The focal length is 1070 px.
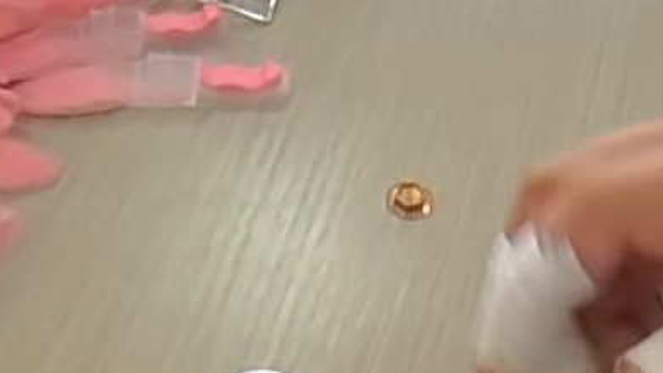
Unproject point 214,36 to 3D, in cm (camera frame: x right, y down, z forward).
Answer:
(-3.4, -4.4, 31.5)

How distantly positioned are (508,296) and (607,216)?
0.080 ft

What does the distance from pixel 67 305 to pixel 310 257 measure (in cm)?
6.3

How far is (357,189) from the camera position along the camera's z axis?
28.8cm

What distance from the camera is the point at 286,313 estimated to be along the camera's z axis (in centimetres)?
27.1

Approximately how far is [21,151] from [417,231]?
0.11m

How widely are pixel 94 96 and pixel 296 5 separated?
2.67 inches

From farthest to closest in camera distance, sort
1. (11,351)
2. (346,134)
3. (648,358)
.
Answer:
1. (346,134)
2. (11,351)
3. (648,358)

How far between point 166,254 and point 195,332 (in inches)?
0.95

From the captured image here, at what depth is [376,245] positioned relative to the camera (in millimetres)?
279

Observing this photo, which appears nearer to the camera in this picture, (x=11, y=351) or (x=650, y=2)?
(x=11, y=351)

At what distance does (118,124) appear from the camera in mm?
299

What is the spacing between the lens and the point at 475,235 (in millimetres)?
278

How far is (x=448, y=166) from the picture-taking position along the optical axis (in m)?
0.29

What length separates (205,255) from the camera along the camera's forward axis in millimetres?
280

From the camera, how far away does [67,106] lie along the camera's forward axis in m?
0.30

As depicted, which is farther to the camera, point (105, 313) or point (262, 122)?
point (262, 122)

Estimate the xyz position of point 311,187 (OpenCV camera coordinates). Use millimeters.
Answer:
(-5, 0, 289)

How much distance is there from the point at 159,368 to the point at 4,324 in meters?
0.04

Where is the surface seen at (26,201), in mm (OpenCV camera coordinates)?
(-81, 4, 283)

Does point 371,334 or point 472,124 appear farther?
point 472,124

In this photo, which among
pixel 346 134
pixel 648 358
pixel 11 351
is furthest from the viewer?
pixel 346 134

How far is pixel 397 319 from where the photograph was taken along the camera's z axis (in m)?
0.27
